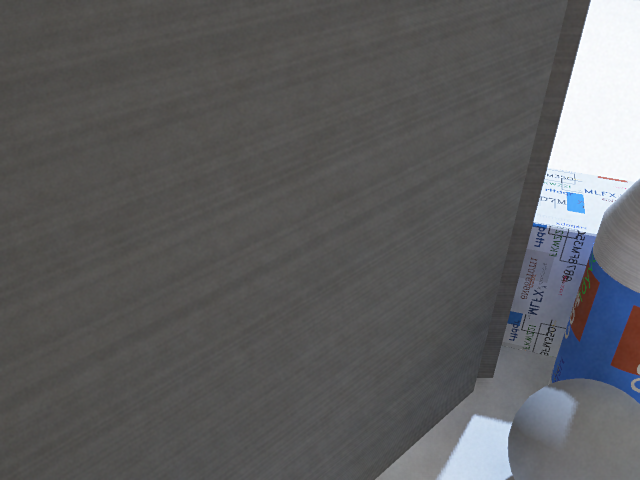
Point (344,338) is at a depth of 212 mm.
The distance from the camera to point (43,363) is 130 mm.
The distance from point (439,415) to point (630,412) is 86 mm.
